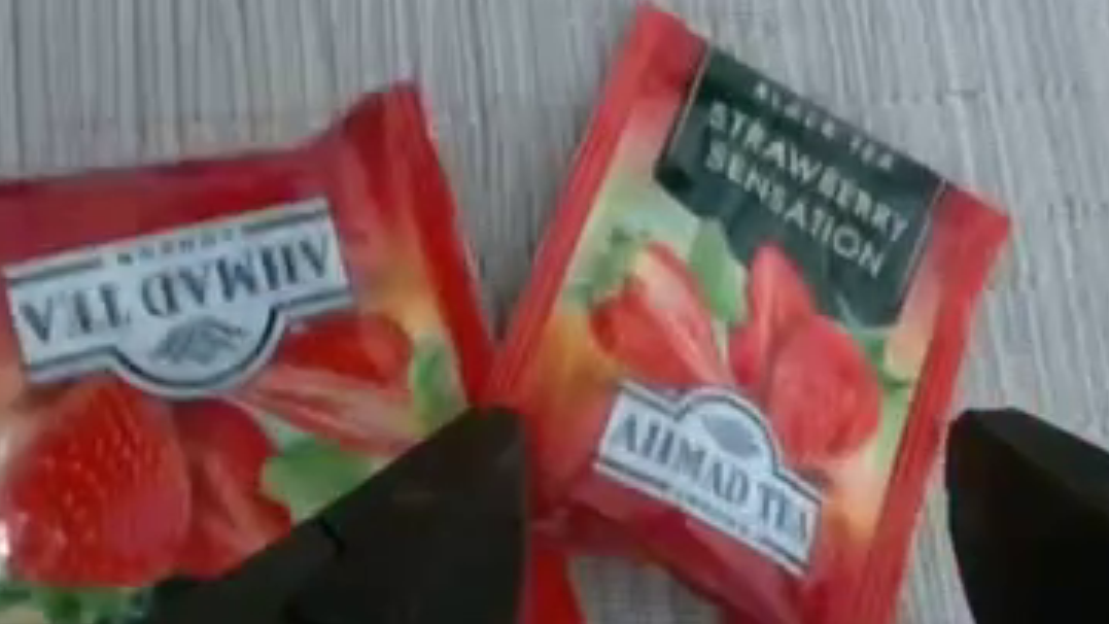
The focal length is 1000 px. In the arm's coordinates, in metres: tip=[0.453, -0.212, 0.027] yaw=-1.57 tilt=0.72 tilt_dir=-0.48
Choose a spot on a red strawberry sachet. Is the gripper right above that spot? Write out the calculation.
Red strawberry sachet: at (749, 384)
Spot straight below the gripper: (685, 441)
Gap right in the picture: about 0.010 m
Gap up in the picture: about 0.007 m
Picture right, in the arm's axes = (cos(yaw), sin(yaw)) = (cos(-1.57), sin(-1.57)) = (0.001, -1.000)
Picture up, in the arm's axes = (-sin(yaw), cos(yaw)) = (1.000, 0.001)
Move = gap right * picture right + gap up * picture up = 0.010 * (0.001, -1.000) + 0.007 * (1.000, 0.001) = (0.007, -0.010) m
Target = tip + move = (0.453, -0.212) + (0.007, -0.010) = (0.460, -0.222) m
Length of the move = sqrt(0.007^2 + (-0.010)^2) = 0.012 m
Lined up (within 0.02 m)? 0.012 < 0.02, so yes
